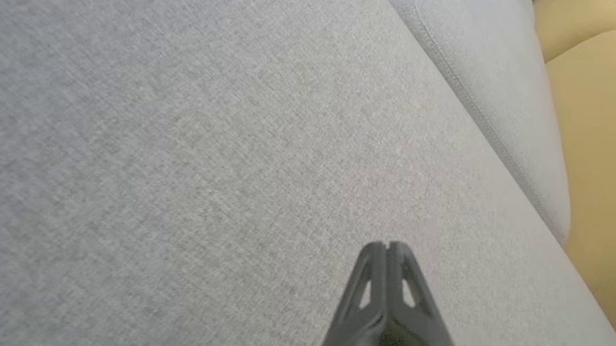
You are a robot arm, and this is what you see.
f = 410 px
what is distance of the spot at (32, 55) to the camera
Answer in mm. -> 148 millimetres.
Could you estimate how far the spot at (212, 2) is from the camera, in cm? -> Estimated at 21.2 centimetres.
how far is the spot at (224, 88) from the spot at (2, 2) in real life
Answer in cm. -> Around 7.5 centimetres.
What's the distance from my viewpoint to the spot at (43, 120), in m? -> About 0.141 metres from the camera.
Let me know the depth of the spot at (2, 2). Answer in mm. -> Looks like 150 millimetres.
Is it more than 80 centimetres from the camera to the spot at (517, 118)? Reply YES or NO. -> NO.
